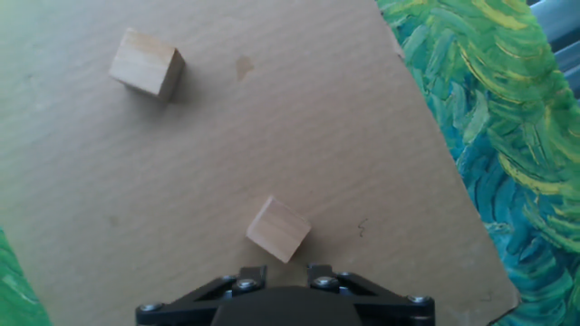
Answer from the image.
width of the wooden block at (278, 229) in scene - 31mm
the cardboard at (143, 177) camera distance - 270mm
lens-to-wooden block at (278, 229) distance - 249mm
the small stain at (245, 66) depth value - 276mm
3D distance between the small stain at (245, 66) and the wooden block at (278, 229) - 112mm
